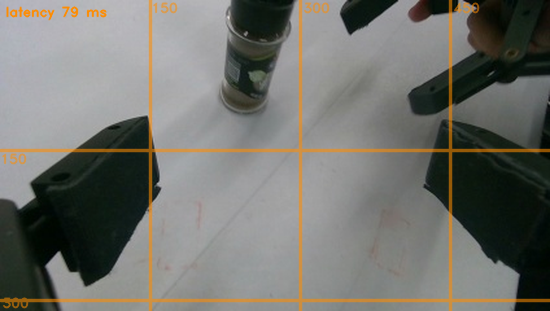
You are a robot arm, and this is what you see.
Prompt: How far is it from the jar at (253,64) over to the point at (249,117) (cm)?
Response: 5.7

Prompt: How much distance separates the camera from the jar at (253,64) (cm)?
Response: 18.8

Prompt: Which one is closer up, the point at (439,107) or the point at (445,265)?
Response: point at (439,107)

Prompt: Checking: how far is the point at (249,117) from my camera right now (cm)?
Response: 23.7

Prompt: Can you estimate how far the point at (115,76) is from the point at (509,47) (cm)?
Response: 26.3

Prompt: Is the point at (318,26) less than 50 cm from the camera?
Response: yes

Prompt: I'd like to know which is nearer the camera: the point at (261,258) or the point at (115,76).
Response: point at (261,258)

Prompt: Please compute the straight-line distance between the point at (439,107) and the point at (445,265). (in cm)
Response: 12.7

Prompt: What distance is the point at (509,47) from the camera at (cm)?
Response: 14.1

